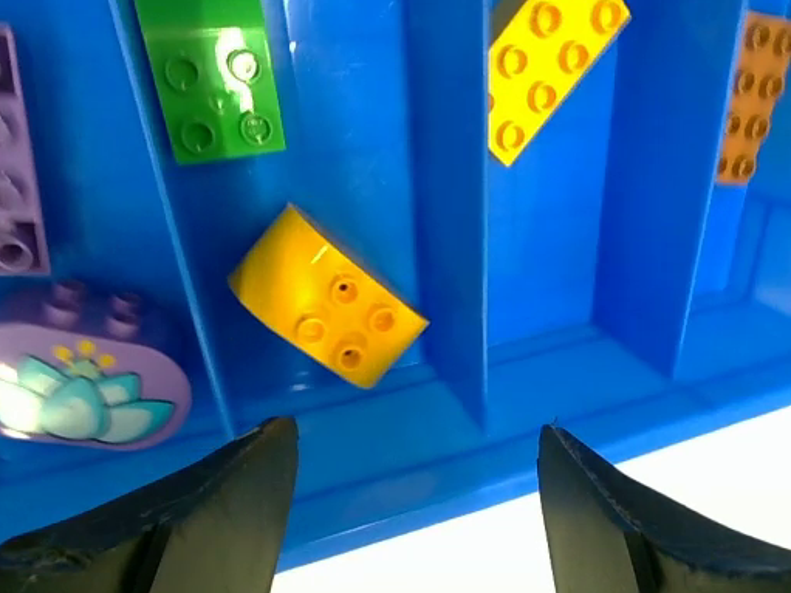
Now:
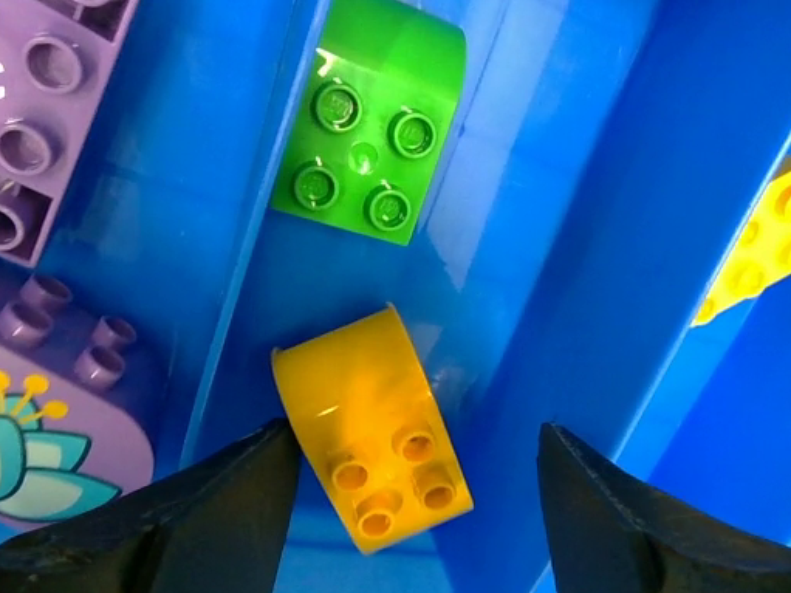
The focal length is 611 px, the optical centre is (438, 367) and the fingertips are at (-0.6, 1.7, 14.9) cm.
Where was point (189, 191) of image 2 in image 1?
[122, 179]
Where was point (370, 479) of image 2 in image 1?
[327, 328]
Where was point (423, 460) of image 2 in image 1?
[356, 299]
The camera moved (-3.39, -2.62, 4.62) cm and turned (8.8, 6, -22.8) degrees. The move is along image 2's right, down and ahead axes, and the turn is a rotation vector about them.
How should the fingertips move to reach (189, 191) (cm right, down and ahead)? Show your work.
Match in image 1: (122, 179)
Lens distortion: small
Without the rotation = (122, 179) rotated by (-8.8, -6, 22.8) degrees = (138, 150)
Parallax in x = 138 - 189 = -51 px
Pixels from centre = 138 - 438 = -300 px
Depth = (focal length * move right - pixels from centre * move ahead) / parallax = (611 * (-3.39) - (-300) * 4.62) / (-51) = (-2071.29 - (-1386)) / (-51) = -685.29 / (-51) = 13.4 cm
Right of the camera = (x - centre x) * depth / focal length = (189 - 438) * 13.4 / 611 = -5.5 cm
Down from the camera = (y - centre y) * depth / focal length = (191 - 367) * 13.4 / 611 = -3.9 cm
From the fingertips = (right, down, depth) - fingertips = (-5.5, -3.9, 13.4) - (-0.6, 1.7, 14.9) = (-4.9, -5.6, -1.5) cm
Would the fingertips close on that exact spot? no
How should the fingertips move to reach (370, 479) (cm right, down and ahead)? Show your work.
Match in image 1: (327, 328)
Lens distortion: small
Without the rotation = (327, 328) rotated by (-8.8, -6, 22.8) degrees = (267, 366)
Parallax in y = 366 - 479 = -113 px
Pixels from centre = 366 - 367 = -1 px
Depth = (focal length * move down - pixels from centre * move ahead) / parallax = (611 * (-2.62) - (-1) * 4.62) / (-113) = (-1600.82 - (-4.62)) / (-113) = -1596.2 / (-113) = 14.1 cm
Right of the camera = (x - centre x) * depth / focal length = (370 - 438) * 14.1 / 611 = -1.6 cm
Down from the camera = (y - centre y) * depth / focal length = (479 - 367) * 14.1 / 611 = 2.6 cm
From the fingertips = (right, down, depth) - fingertips = (-1.6, 2.6, 14.1) - (-0.6, 1.7, 14.9) = (-1.0, 0.9, -0.8) cm
Would the fingertips close on that exact spot? yes
